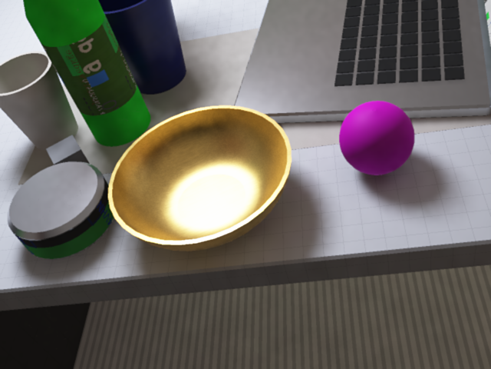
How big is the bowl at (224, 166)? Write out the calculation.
Actual size ≈ 14.3 cm
Edge pixels: (117, 221), (286, 136)
Apparent size = sqrt((286 - 117)^2 + (221 - 136)^2) = 189 px
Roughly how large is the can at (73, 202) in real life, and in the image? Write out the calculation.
Actual size ≈ 8.1 cm
Edge pixels: (19, 239), (106, 181)
Apparent size = sqrt((106 - 19)^2 + (239 - 181)^2) = 105 px
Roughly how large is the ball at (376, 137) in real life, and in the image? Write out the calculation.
Actual size ≈ 5.4 cm
Edge pixels: (350, 164), (403, 111)
Apparent size = sqrt((403 - 350)^2 + (164 - 111)^2) = 75 px
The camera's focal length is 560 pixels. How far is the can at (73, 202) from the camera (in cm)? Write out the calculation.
Distance from the camera = focal length * actual size / apparent size = 560 * 8.1 / 105 = 43.2 cm
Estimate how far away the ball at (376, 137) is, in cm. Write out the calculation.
Distance from the camera = focal length * actual size / apparent size = 560 * 5.4 / 75 = 40.3 cm
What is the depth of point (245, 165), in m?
0.472
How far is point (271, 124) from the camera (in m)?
0.447
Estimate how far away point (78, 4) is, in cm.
44.5
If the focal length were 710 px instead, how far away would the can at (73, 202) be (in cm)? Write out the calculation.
Distance from the camera = focal length * actual size / apparent size = 710 * 8.1 / 105 = 54.8 cm
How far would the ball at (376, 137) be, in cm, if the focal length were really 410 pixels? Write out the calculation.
Distance from the camera = focal length * actual size / apparent size = 410 * 5.4 / 75 = 29.5 cm
